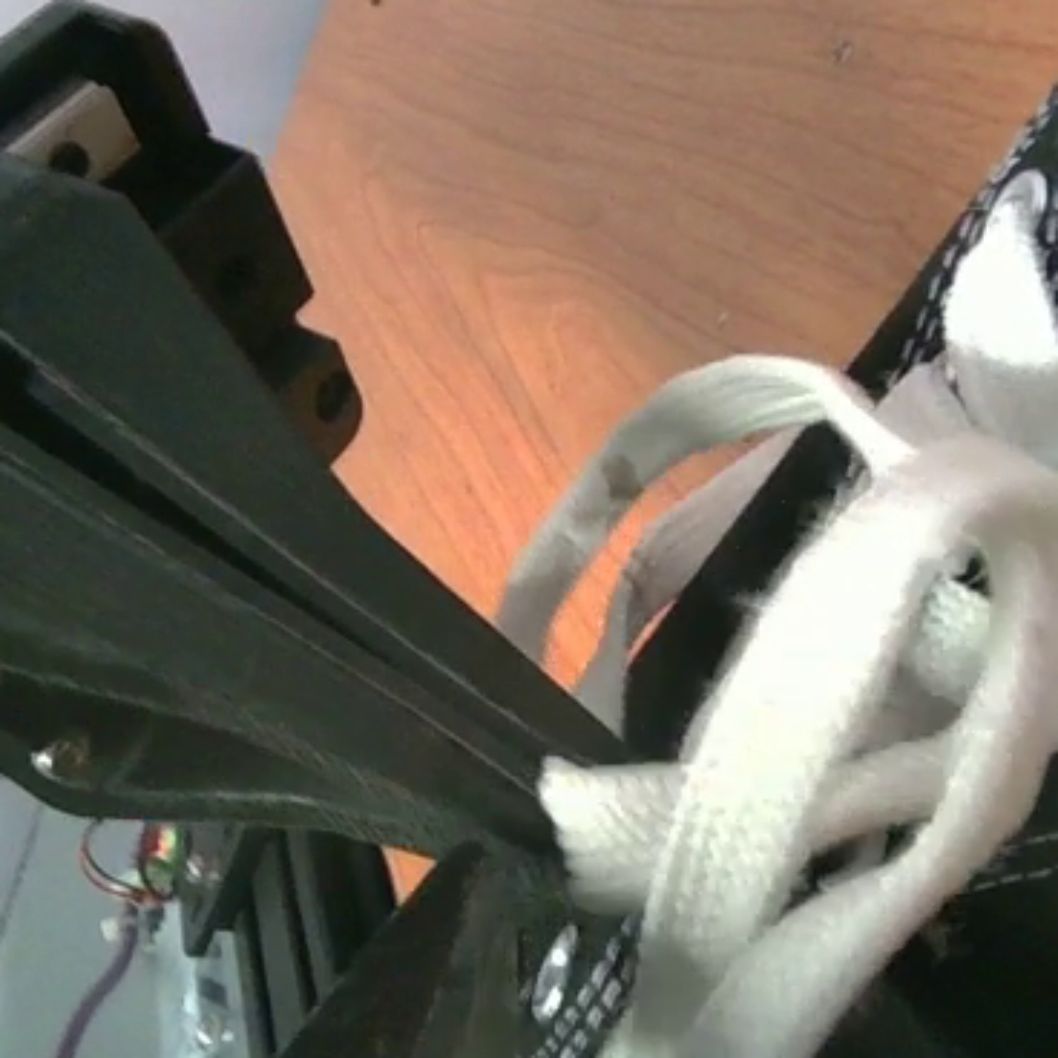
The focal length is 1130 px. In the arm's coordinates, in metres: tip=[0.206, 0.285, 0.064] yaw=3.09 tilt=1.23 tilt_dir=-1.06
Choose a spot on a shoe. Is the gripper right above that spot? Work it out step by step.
Shoe: pixel (1047, 866)
Spot straight below the gripper: (611, 897)
Offset right in the picture ~ 0.021 m
Offset up in the picture ~ 0.002 m
Picture right, in the arm's axes = (cos(yaw), sin(yaw)) = (cos(3.09), sin(3.09)) = (-0.999, 0.052)
Picture up, in the arm's axes = (-sin(yaw), cos(yaw)) = (-0.052, -0.999)
Move = offset right * picture right + offset up * picture up = 0.021 * (-0.999, 0.052) + 0.002 * (-0.052, -0.999) = (-0.021, -0.001) m
New position = tip + move = (0.206, 0.285) + (-0.021, -0.001) = (0.185, 0.284) m
Length of the move = sqrt((-0.021)**2 + (-0.001)**2) = 0.021 m
Lined up (within 0.02 m)? 0.021 >= 0.02, so no
